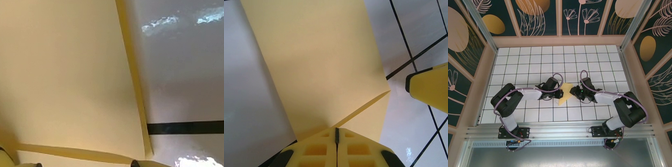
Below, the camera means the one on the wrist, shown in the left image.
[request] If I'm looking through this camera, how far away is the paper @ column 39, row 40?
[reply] 13.2cm
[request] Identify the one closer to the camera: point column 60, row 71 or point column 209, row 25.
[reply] point column 209, row 25
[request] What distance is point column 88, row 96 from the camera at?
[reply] 12.4cm
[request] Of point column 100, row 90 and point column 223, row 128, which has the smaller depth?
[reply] point column 223, row 128
